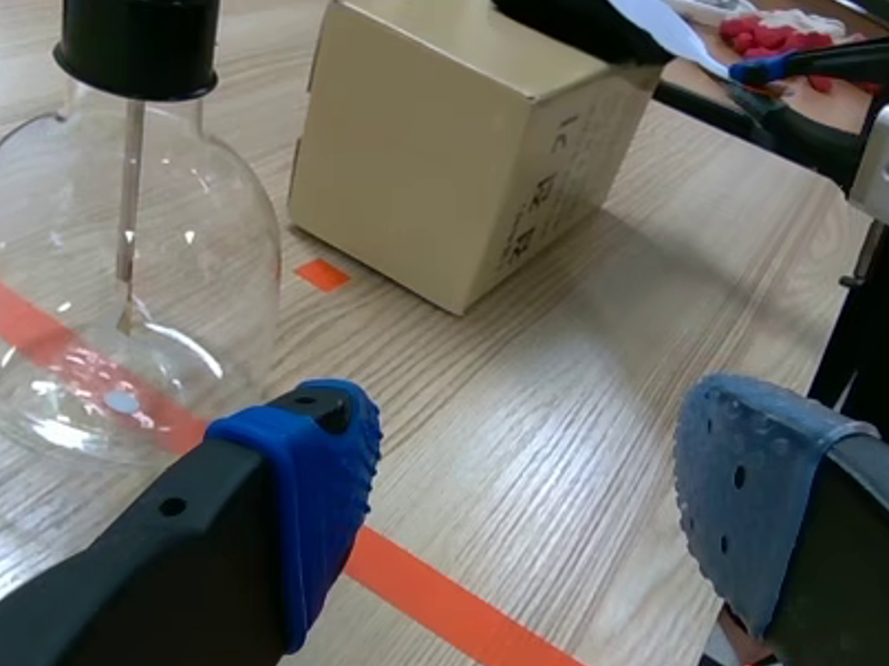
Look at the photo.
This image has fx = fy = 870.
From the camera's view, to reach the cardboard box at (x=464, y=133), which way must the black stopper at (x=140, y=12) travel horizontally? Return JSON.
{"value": "right"}
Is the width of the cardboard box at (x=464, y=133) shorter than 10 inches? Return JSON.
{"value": true}
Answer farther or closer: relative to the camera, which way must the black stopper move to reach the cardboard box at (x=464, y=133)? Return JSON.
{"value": "farther"}
